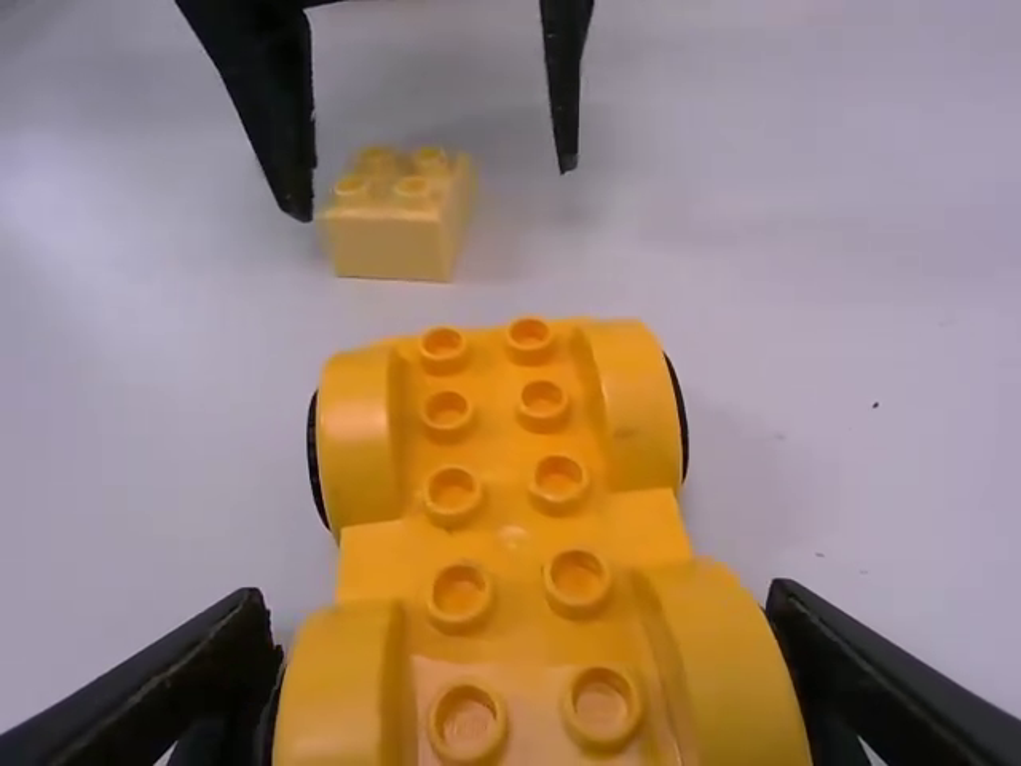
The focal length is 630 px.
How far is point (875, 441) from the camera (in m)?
0.125
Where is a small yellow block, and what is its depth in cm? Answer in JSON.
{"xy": [394, 216], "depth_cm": 15.4}
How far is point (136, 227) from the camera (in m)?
0.196
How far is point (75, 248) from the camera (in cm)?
18.9
